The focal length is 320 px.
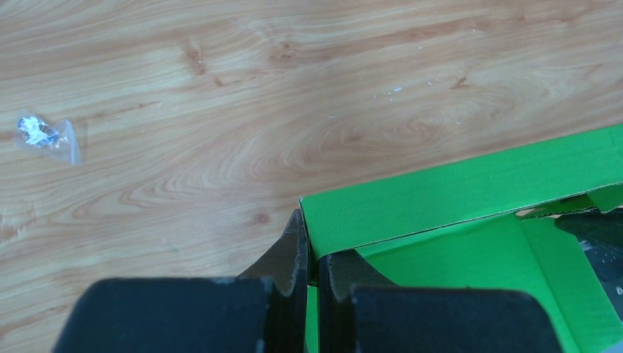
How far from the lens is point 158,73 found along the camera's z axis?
0.998 ft

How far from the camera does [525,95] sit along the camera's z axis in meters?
0.36

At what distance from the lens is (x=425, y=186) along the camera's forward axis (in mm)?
102

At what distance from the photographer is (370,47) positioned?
1.101ft

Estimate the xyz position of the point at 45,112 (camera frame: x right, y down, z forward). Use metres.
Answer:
(-0.250, -0.061, 0.289)

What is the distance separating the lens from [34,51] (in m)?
0.29

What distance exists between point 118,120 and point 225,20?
0.466ft

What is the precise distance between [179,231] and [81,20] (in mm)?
217

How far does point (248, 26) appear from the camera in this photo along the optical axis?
31.7 cm

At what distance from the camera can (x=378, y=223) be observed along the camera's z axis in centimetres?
9.8

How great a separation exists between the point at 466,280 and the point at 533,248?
0.135 ft

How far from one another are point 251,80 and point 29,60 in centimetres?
20.0

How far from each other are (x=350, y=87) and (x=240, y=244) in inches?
7.73

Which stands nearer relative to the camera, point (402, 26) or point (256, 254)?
point (256, 254)

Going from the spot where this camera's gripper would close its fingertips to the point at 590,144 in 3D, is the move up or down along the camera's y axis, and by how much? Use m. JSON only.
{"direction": "up", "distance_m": 0.029}

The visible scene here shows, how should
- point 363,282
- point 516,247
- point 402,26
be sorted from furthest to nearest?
point 402,26 > point 516,247 > point 363,282

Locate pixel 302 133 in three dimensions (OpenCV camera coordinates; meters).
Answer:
(-0.015, -0.047, 0.325)

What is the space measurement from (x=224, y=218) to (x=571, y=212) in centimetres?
27.0

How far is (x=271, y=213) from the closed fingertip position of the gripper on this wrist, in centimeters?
17.8

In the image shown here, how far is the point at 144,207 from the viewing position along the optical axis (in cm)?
30.2

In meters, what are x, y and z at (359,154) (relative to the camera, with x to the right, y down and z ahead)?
(0.045, -0.026, 0.334)

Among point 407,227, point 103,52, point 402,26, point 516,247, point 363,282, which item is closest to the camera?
point 363,282

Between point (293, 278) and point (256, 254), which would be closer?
point (293, 278)

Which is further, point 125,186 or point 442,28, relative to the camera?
point 442,28

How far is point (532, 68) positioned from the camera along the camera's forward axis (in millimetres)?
365

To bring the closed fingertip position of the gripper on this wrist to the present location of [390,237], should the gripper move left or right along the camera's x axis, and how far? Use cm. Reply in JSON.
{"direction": "right", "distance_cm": 2.4}

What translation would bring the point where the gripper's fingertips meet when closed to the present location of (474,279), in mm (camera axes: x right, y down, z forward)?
(87, 37, 23)
